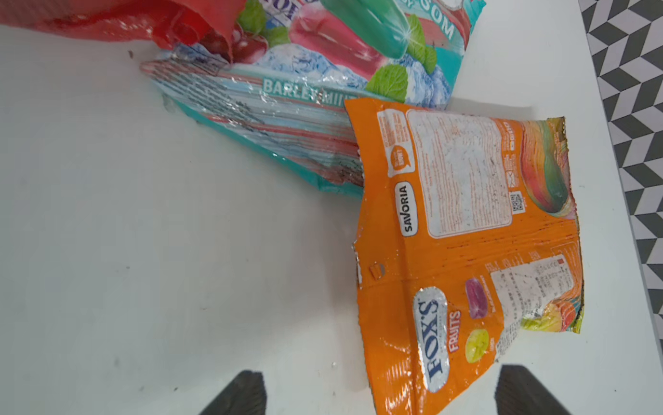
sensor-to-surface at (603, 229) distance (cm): 27.7
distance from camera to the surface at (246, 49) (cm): 14.0
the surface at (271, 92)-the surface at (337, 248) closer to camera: surface at (271, 92)
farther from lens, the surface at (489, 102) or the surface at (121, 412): surface at (489, 102)
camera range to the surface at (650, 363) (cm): 27.0
